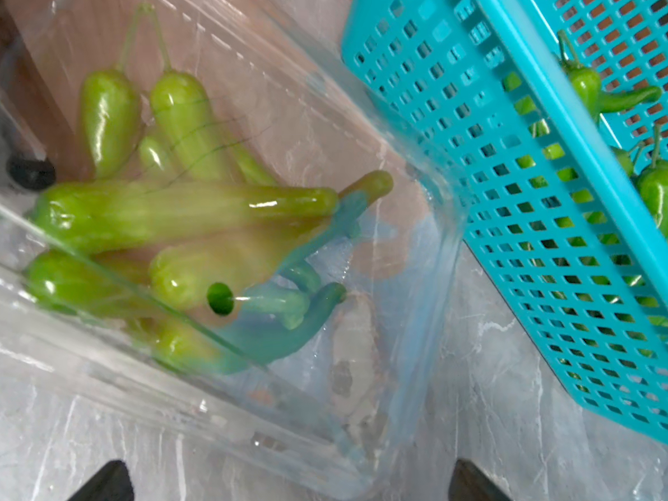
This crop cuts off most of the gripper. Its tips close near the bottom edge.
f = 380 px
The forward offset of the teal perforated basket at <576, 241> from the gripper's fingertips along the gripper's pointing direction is 10.4 cm.
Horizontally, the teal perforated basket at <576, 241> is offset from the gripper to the right.
